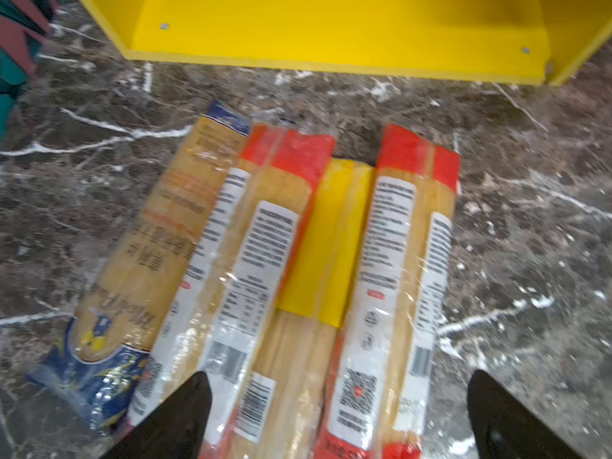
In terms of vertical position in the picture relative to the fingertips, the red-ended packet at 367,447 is further down.
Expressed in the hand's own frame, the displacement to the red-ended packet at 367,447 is 2 cm right, 12 cm down and 4 cm forward.
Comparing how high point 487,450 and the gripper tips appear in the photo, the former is lower.
